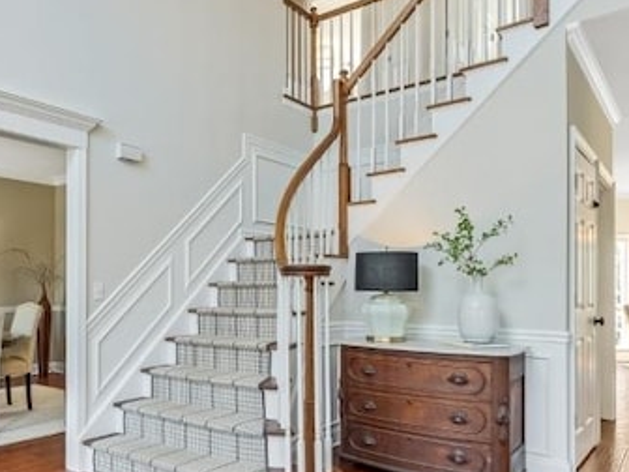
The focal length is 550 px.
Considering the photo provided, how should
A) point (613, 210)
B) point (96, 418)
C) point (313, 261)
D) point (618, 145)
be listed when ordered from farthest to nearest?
point (618, 145) > point (613, 210) > point (313, 261) > point (96, 418)

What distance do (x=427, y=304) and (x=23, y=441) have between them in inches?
129

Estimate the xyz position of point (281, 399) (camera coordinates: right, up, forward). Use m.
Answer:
(-0.19, -0.92, 3.00)

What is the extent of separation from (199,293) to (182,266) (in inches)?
10.4

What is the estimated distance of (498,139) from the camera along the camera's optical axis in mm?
3859

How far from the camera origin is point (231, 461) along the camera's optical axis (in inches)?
117

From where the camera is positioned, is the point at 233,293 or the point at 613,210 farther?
the point at 613,210

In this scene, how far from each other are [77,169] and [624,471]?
4142mm

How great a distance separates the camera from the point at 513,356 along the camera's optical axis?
3.31m

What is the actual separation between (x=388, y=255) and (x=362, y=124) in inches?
79.8

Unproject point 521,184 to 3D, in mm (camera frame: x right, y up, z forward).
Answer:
(1299, 308, 3729)

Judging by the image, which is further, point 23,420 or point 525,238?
point 23,420

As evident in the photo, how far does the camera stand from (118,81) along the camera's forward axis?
3937mm

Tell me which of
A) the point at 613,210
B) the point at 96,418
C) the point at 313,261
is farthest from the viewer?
the point at 613,210

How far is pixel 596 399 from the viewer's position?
14.9ft

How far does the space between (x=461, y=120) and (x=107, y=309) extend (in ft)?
9.06

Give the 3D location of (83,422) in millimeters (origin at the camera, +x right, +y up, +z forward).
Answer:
(-1523, -1224, 3367)

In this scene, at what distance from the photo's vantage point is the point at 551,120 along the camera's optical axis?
3683 mm

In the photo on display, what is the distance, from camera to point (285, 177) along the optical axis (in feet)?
17.7

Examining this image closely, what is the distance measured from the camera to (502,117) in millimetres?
3871

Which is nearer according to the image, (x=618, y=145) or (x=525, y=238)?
(x=525, y=238)

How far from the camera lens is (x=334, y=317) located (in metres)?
4.11

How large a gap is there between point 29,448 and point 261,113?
11.3 ft
